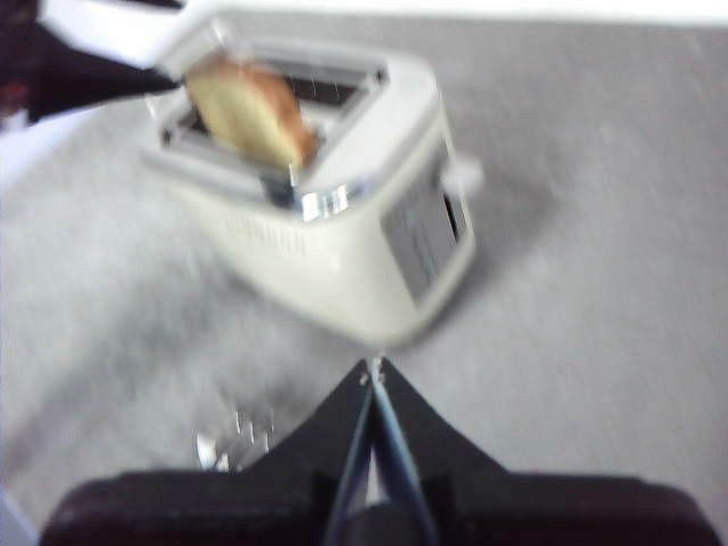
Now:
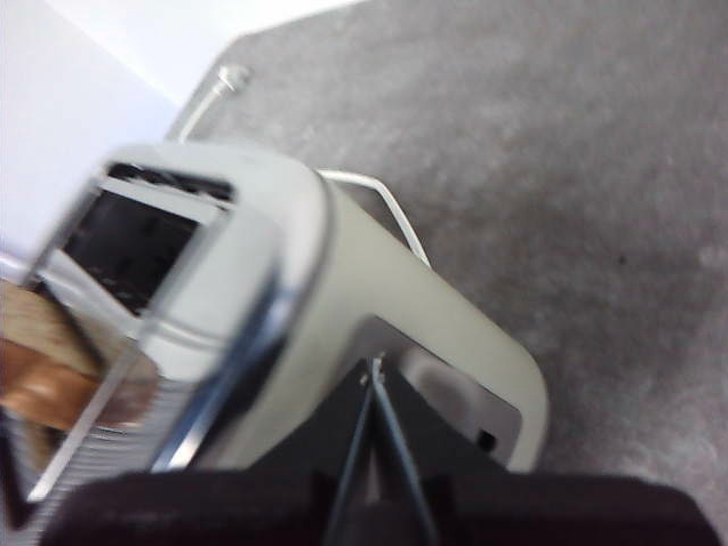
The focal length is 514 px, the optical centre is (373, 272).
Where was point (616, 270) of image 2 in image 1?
[511, 193]
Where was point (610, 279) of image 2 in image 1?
[508, 197]
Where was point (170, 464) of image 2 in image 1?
[384, 156]
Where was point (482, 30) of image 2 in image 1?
[444, 59]
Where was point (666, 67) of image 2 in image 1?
[548, 104]
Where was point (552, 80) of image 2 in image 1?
[486, 98]
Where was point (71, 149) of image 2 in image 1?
hidden
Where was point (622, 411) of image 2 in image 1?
[507, 251]
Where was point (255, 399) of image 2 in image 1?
[412, 145]
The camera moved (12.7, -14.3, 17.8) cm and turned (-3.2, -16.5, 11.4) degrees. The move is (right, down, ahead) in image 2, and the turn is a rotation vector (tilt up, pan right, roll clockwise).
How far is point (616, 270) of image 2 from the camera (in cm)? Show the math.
In image 1: (511, 193)
Lens distortion: small
Corrected for the turn = (511, 193) rotated by (3.2, 16.5, -11.4) degrees = (665, 106)
Parallax in y = 106 − 270 = -164 px
Pixels from centre = 106 − 272 = -166 px
Depth = (focal length × move down − pixels from centre × move ahead) / parallax = (514 × (-14.3) − (-166) × 17.8) / (-164) = (-7350.2 − (-2954.8)) / (-164) = -4395.4 / (-164) = 26.8 cm
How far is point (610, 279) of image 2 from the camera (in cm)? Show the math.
In image 1: (508, 197)
Lens distortion: small
Corrected for the turn = (508, 197) rotated by (3.2, 16.5, -11.4) degrees = (662, 111)
Parallax in y = 111 − 279 = -168 px
Pixels from centre = 111 − 272 = -161 px
Depth = (focal length × move down − pixels from centre × move ahead) / parallax = (514 × (-14.3) − (-161) × 17.8) / (-168) = (-7350.2 − (-2865.8)) / (-168) = -4484.4 / (-168) = 26.7 cm
